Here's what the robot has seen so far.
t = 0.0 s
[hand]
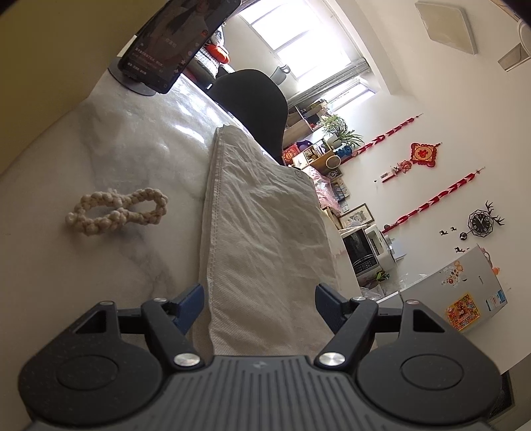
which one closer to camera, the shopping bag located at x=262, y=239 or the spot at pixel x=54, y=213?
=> spot at pixel x=54, y=213
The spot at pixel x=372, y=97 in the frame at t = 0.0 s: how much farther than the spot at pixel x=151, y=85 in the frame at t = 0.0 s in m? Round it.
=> 3.5
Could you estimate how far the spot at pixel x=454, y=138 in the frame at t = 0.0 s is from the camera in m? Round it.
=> 2.3
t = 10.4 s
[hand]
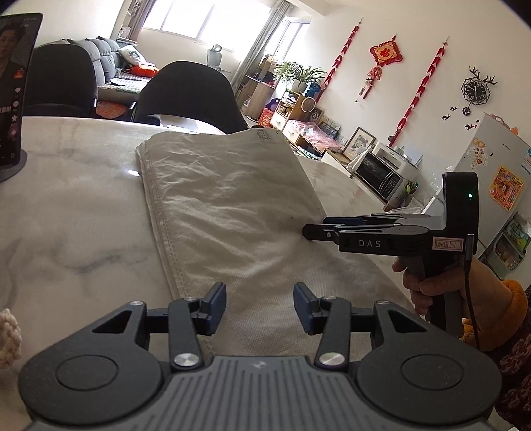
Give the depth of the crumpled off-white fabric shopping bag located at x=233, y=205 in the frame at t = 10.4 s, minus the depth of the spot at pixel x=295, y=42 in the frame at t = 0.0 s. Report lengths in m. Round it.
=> -3.6
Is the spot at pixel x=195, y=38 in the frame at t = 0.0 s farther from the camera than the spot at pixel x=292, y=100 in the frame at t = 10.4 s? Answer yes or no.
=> no
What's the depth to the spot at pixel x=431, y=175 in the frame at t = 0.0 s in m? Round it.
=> 2.4
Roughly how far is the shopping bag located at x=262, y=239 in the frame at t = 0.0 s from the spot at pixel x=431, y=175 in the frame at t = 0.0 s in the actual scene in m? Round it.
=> 3.0
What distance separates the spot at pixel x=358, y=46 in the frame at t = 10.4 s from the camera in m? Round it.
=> 2.4
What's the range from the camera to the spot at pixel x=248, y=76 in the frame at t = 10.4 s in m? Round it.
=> 4.2
